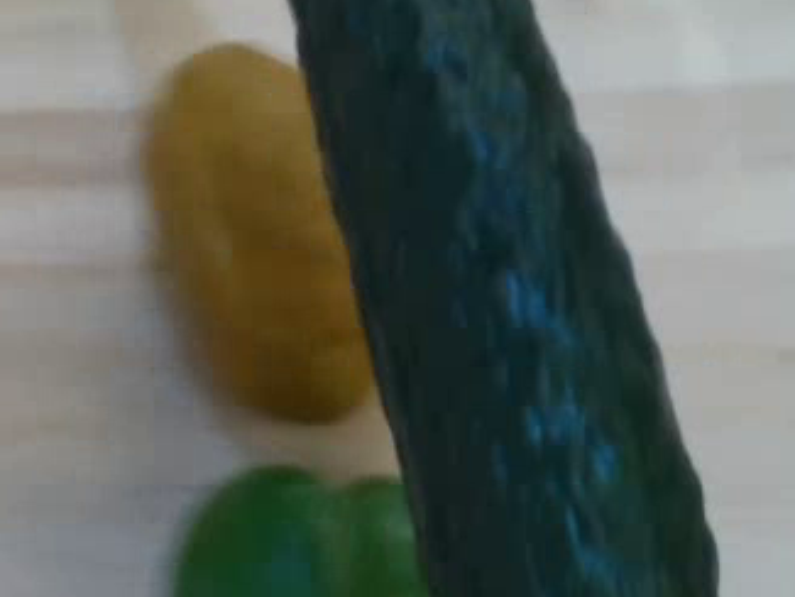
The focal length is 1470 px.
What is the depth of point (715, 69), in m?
0.380
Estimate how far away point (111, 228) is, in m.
0.390
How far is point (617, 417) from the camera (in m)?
0.153
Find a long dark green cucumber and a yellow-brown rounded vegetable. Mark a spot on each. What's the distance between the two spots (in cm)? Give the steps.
Long dark green cucumber: at (568, 556), depth ≈ 14.9 cm
Yellow-brown rounded vegetable: at (253, 243), depth ≈ 32.2 cm
Gap across the image ≈ 6.7 cm
Depth gap = 32.2 − 14.9 = 17.3 cm
Distance = √(gap across the image² + depth gap²) = √(6.7² + 17.3²) = 18.6 cm
